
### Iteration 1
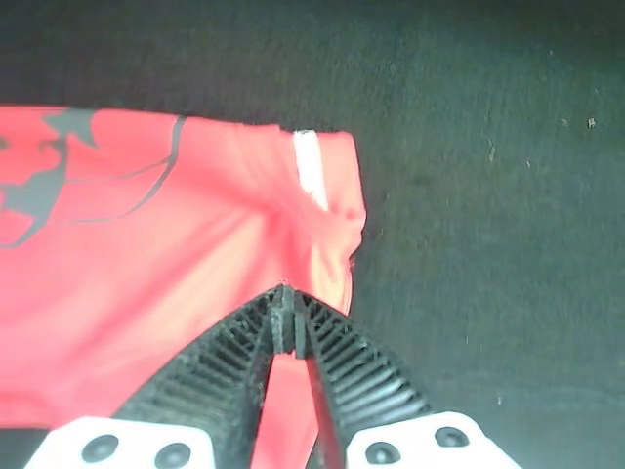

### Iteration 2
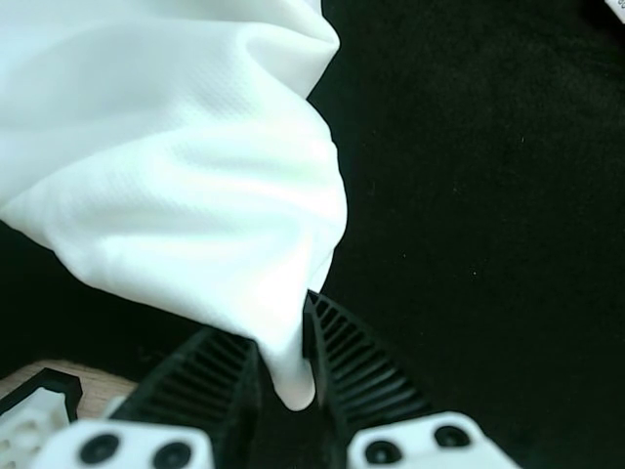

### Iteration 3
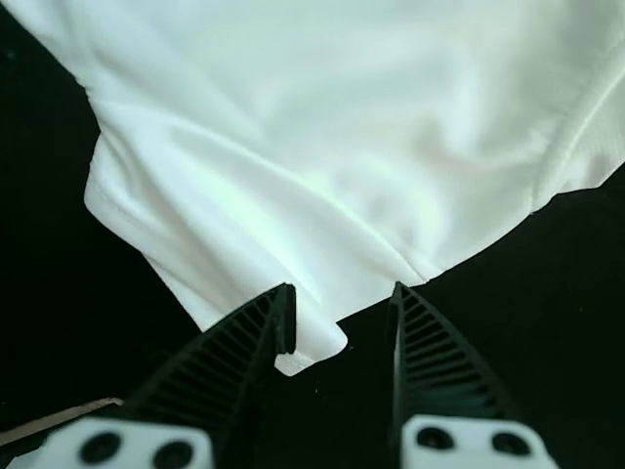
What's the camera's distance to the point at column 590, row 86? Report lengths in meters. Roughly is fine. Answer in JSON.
{"result_m": 0.18}
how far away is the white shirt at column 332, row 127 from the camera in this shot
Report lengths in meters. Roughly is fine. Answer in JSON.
{"result_m": 0.18}
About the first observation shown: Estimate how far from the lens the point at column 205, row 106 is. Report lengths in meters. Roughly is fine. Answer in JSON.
{"result_m": 0.24}
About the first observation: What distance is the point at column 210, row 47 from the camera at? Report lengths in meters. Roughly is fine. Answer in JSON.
{"result_m": 0.24}
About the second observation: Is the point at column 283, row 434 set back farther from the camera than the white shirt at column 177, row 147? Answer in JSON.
{"result": true}
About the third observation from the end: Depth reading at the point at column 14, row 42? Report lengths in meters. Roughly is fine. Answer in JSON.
{"result_m": 0.23}
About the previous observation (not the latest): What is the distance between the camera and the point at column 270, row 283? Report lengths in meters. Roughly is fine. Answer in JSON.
{"result_m": 0.12}
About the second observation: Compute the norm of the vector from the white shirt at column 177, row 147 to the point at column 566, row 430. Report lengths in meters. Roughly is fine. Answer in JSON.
{"result_m": 0.25}
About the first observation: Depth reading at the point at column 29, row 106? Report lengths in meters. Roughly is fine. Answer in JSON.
{"result_m": 0.23}
